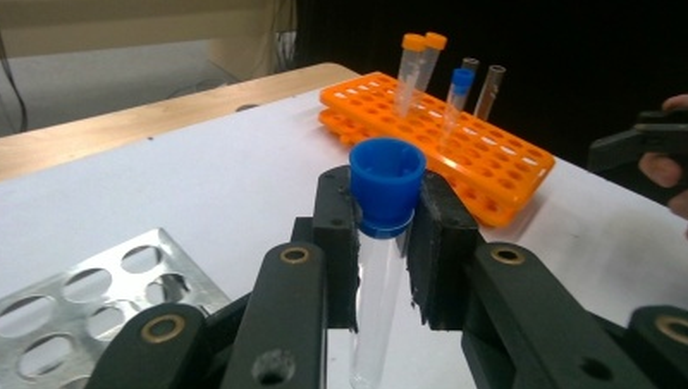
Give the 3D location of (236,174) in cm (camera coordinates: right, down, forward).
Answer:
(-10.3, -1.9, 35.5)

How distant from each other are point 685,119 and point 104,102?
1.98 metres

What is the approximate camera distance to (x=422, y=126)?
399mm

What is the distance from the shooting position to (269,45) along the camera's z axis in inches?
71.50

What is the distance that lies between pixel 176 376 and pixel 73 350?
126 mm

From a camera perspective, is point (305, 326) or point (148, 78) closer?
point (305, 326)

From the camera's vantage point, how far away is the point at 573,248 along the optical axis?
1.185ft

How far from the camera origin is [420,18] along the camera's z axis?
1205mm

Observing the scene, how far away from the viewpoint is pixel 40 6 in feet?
3.77

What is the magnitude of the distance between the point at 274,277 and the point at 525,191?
320mm

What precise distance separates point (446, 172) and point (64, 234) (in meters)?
0.32

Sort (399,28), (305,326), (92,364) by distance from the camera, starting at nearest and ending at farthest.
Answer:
(305,326), (92,364), (399,28)

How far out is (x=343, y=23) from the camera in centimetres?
142.8

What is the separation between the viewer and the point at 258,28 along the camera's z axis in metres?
1.74

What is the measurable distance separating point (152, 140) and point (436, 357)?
32.8 centimetres

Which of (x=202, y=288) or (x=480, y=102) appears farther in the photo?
(x=480, y=102)

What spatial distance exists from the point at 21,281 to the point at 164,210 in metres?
0.10

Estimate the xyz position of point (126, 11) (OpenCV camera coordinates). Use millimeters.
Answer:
(-782, -658, 1320)

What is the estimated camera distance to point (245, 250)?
288 mm

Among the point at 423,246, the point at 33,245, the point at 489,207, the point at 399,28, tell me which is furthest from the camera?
the point at 399,28

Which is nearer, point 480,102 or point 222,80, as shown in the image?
point 480,102

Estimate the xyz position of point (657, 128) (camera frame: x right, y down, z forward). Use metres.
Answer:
(0.230, -0.048, 0.273)

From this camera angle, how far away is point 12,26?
113.0 centimetres
